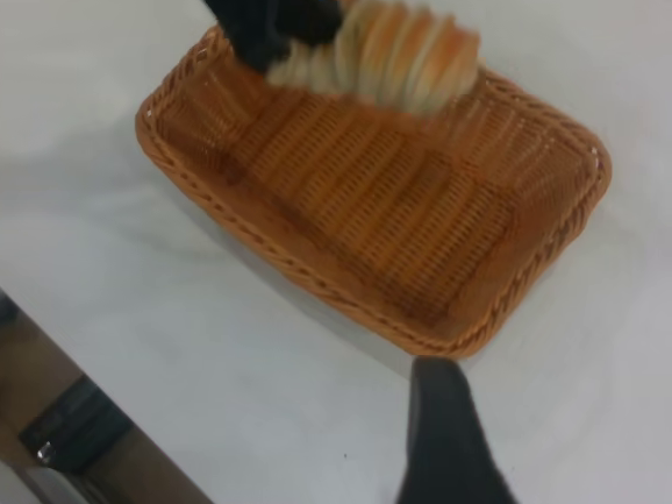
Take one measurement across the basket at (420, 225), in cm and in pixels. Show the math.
Real size ≈ 29.0 cm
Opposite edges: (188, 53), (543, 269)
Apparent size = sqrt((543 - 188)^2 + (269 - 53)^2) = 416 px
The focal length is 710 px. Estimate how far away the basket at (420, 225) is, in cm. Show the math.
Distance = focal length * real size / apparent size = 710 * 29.0 / 416 = 49.5 cm
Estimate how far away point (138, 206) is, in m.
0.587
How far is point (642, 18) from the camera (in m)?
0.616
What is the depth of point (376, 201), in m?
0.559
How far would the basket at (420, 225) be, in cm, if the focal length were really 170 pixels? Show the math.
Distance = focal length * real size / apparent size = 170 * 29.0 / 416 = 11.9 cm
